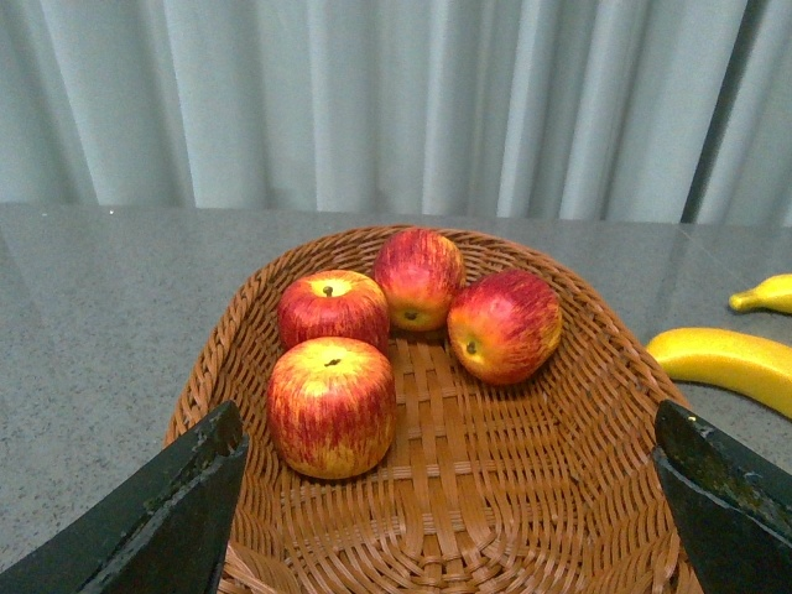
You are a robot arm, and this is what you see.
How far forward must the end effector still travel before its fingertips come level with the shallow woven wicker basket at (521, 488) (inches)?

The shallow woven wicker basket lies ahead of the gripper tips, along the gripper axis, by 3.8 inches.

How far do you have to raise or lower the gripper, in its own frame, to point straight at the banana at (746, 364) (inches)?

For the arm to point straight at the banana at (746, 364), its up/down shift in the gripper frame is 5.2 inches down.

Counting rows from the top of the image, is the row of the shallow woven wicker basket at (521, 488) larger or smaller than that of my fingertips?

The row number is larger for the shallow woven wicker basket at (521, 488).

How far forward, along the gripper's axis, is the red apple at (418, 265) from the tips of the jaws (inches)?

The fingertips would come level with the red apple at (418, 265) after a forward move of 9.2 inches.

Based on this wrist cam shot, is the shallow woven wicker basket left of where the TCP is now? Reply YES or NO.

NO

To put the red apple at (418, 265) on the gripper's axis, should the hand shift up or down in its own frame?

In the gripper's own frame, pointing straight at the red apple at (418, 265) requires the gripper to move down.

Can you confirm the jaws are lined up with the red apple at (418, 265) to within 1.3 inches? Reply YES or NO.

NO

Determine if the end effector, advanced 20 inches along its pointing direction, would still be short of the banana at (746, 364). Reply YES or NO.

NO

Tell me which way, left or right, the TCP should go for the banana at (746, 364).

With respect to the fingers, the banana at (746, 364) is located on the right.

